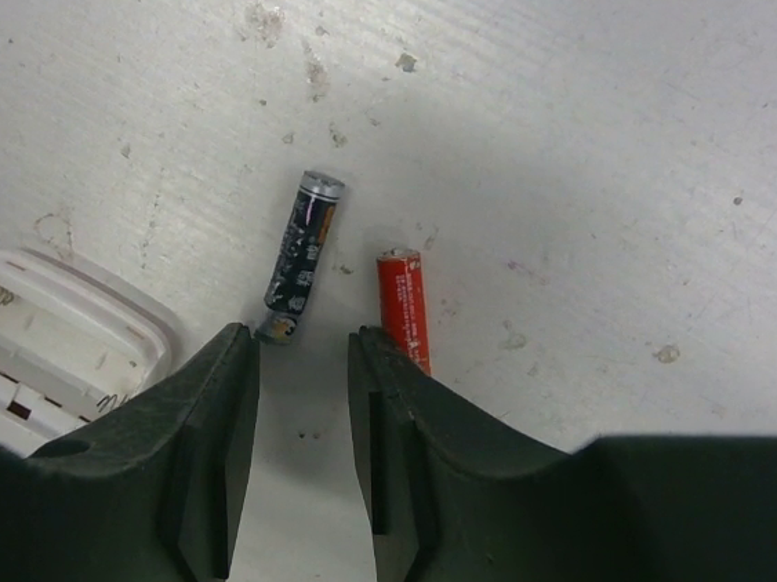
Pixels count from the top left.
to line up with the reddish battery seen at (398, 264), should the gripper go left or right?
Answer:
Right
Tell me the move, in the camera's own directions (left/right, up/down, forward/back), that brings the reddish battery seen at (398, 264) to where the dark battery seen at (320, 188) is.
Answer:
1.7 centimeters left, 1.7 centimeters up, 0.3 centimeters forward
